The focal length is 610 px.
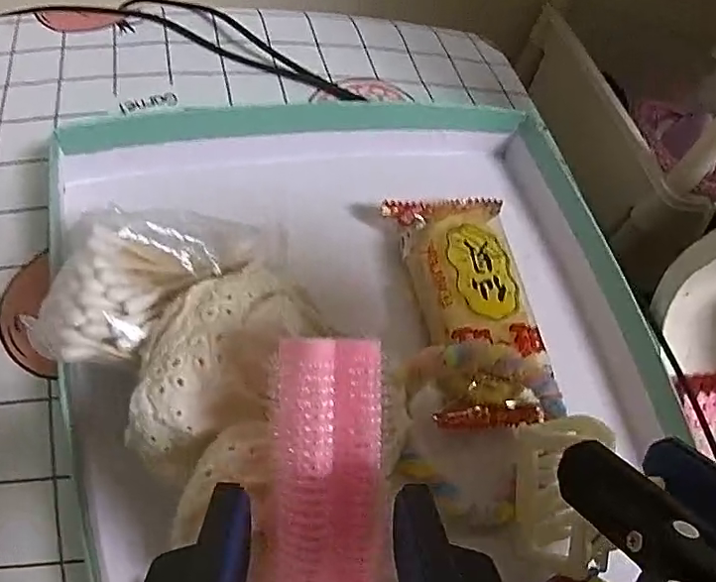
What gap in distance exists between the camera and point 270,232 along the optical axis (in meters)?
0.25

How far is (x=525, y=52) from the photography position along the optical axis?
0.49 metres

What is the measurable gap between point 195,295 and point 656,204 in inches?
12.11

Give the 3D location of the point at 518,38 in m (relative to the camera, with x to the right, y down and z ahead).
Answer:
(0.141, -0.222, 0.490)

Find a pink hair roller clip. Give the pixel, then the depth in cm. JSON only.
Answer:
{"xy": [328, 508], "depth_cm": 12.6}

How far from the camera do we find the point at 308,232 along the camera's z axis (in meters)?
0.26

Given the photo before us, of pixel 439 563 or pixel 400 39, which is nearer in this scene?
pixel 439 563

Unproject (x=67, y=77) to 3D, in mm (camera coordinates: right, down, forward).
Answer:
(-147, -114, 277)

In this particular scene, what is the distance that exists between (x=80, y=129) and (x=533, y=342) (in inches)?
7.75

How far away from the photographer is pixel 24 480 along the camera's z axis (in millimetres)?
175

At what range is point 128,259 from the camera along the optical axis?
6.71 inches

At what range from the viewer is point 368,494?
0.13 metres

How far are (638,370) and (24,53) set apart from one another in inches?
13.66

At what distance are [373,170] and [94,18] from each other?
0.19 metres

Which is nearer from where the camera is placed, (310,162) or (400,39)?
(310,162)

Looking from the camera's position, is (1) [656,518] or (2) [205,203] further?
(2) [205,203]

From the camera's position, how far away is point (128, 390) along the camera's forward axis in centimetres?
19.7

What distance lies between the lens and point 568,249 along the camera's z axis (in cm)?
28.5
